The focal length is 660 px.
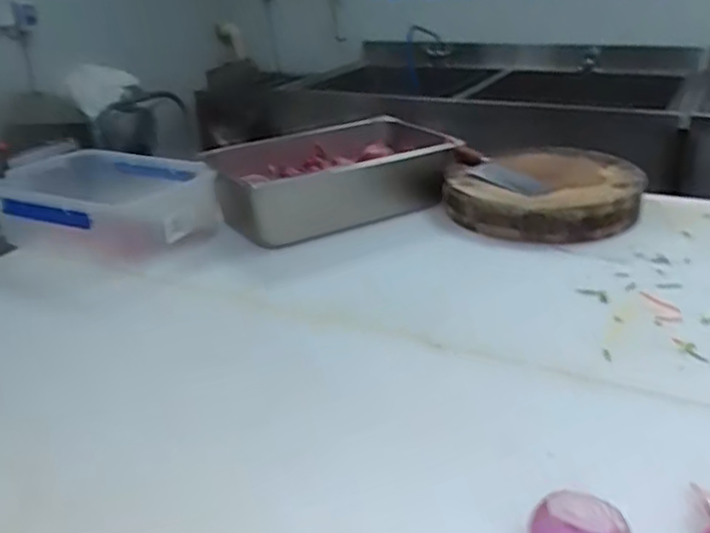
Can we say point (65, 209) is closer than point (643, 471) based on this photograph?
No

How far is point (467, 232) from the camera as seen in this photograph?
130.2 cm

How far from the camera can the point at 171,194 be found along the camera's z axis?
133.4 cm

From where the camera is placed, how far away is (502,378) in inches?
32.52

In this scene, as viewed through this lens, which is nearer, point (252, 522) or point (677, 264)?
point (252, 522)

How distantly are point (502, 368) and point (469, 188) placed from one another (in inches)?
24.13

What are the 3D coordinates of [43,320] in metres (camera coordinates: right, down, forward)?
(-0.533, 0.093, 1.137)

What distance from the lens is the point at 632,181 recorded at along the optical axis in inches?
52.57

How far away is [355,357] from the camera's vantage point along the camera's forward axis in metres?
0.960

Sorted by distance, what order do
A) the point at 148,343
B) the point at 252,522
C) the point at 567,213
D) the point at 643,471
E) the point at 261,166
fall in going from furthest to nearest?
the point at 261,166 > the point at 567,213 > the point at 148,343 > the point at 252,522 > the point at 643,471

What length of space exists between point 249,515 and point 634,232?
893mm

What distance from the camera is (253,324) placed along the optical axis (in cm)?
111.2

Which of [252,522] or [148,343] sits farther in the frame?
[148,343]

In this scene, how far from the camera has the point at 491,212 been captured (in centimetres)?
129.9

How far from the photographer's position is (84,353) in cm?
111.8

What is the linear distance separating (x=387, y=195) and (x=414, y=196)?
0.322 feet

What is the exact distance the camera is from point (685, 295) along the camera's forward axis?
3.485 feet

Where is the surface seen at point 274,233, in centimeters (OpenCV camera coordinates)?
(-17.0, -6.9, 139.7)

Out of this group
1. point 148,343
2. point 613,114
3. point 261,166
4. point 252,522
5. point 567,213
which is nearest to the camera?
point 252,522

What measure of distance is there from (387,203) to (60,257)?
2.133 feet

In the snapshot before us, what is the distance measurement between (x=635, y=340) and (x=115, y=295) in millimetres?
846

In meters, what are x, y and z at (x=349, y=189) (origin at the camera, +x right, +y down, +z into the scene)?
(-0.011, -0.157, 1.354)

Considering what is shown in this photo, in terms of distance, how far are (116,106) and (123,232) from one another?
5.251 feet
